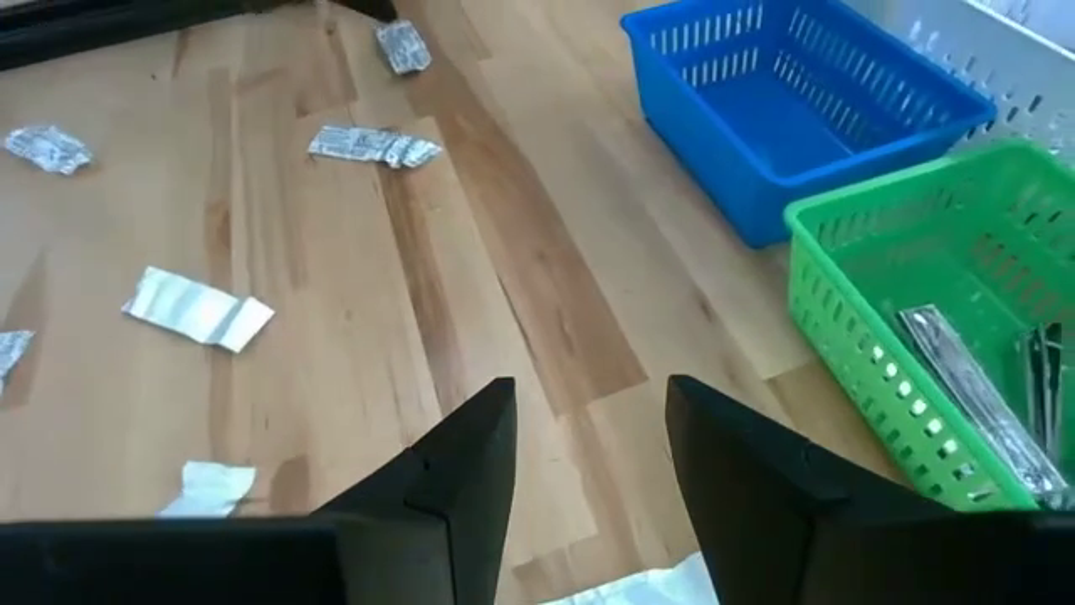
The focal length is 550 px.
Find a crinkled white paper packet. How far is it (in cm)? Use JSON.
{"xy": [177, 303], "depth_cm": 27.6}
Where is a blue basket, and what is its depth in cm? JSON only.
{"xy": [797, 106], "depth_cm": 32.7}
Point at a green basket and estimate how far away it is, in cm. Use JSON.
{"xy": [946, 234], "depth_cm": 24.4}
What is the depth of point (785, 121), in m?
0.321
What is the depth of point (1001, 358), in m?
0.224
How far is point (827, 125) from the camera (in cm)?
31.3
